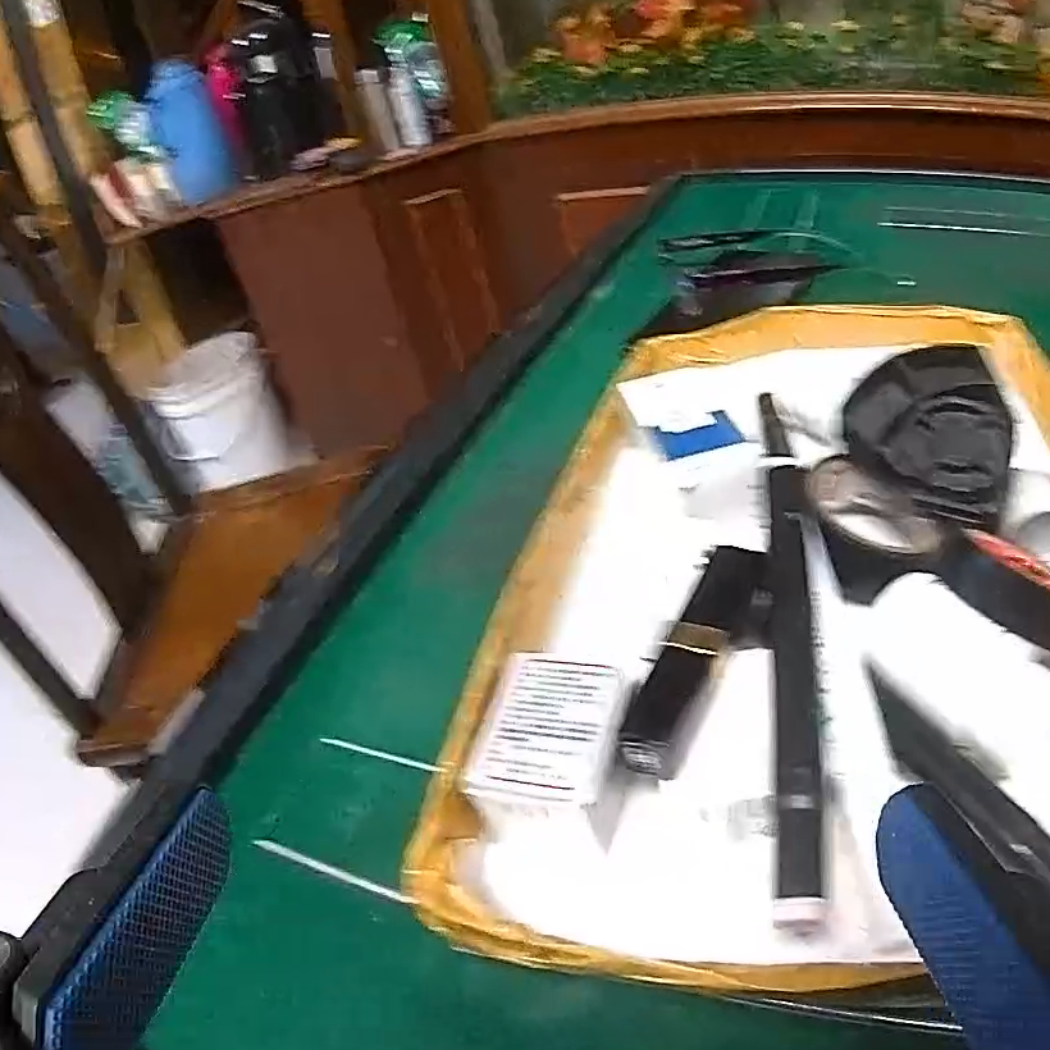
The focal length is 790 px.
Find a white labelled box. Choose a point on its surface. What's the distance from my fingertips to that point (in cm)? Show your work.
Where the fingertips would meet: at (551, 764), depth: about 13.1 cm
White labelled box: at (547, 729), depth: about 19.7 cm
Forward = object depth - fingertip depth = 19.7 - 13.1 = 6.6 cm
Right of the fingertips: about -0.1 cm
Down from the fingertips: about 0.8 cm
Total distance = sqrt(forward^2 + right^2 + down^2) = sqrt(6.6^2 + (-0.1)^2 + 0.8^2) = 6.6 cm
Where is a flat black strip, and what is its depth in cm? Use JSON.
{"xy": [973, 784], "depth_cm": 17.5}
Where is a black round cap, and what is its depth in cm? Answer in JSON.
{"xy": [935, 430], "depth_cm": 23.9}
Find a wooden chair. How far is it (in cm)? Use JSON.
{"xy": [49, 469], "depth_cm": 66.6}
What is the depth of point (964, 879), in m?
0.08
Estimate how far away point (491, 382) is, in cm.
41.9
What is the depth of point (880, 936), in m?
0.16
